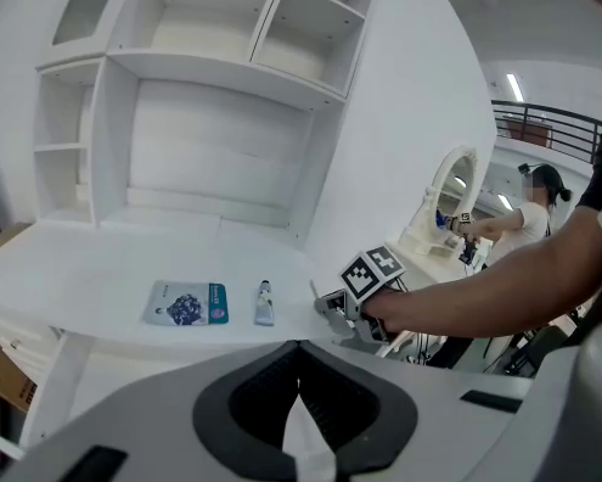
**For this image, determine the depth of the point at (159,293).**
Roughly 29 cm

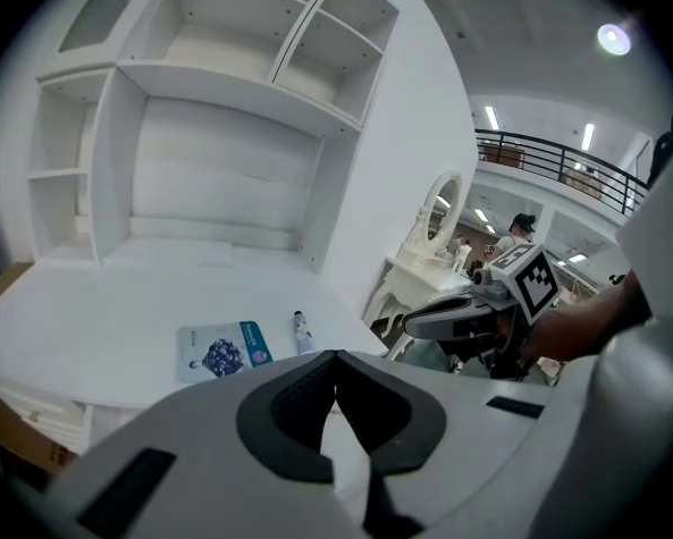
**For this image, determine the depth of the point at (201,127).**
Roughly 38 cm

